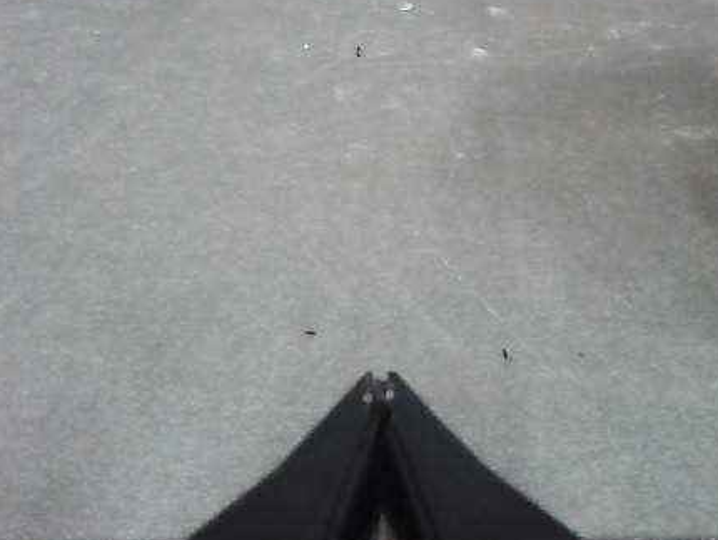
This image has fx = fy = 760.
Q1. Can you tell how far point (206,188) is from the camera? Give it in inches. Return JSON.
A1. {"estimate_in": 13.8}

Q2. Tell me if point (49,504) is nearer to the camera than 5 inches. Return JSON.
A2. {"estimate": false}

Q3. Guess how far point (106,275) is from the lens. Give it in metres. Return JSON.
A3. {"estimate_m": 0.303}

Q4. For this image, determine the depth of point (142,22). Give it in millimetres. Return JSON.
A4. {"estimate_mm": 483}

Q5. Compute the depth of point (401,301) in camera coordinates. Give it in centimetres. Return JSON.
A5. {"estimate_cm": 29.7}

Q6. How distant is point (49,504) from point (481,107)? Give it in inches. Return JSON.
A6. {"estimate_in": 11.6}

